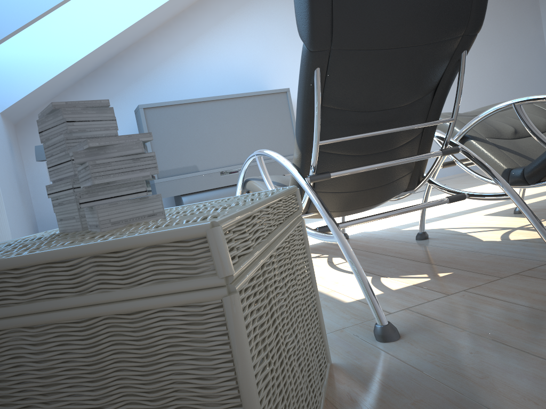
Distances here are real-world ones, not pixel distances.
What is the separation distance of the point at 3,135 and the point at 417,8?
3763mm

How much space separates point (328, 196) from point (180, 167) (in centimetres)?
304

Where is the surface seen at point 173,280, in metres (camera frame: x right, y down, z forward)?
(-0.13, 0.10, 0.61)

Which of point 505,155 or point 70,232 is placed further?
point 505,155

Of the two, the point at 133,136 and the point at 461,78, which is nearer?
the point at 133,136

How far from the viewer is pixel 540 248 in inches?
83.0

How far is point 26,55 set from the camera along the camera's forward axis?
13.8 feet

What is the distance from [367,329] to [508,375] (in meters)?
0.50

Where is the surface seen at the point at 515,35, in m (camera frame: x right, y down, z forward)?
(3.54, -2.46, 6.90)

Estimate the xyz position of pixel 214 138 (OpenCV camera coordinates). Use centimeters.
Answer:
(-62, -69, 498)

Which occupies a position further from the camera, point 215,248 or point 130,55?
point 130,55

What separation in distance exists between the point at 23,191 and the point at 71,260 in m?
4.37

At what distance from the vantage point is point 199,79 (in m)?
5.41

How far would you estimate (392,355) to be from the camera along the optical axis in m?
1.30

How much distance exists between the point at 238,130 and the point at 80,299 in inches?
180

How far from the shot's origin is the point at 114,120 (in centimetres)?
114

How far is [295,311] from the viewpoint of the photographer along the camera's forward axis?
0.99 m

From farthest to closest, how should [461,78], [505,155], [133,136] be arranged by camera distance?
[505,155]
[461,78]
[133,136]

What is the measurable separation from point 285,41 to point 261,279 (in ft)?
17.7

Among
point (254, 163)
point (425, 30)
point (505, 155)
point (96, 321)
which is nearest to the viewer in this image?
point (96, 321)

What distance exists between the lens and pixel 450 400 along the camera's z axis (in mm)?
1026

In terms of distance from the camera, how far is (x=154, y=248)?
0.61m

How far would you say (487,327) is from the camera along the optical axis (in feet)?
4.50
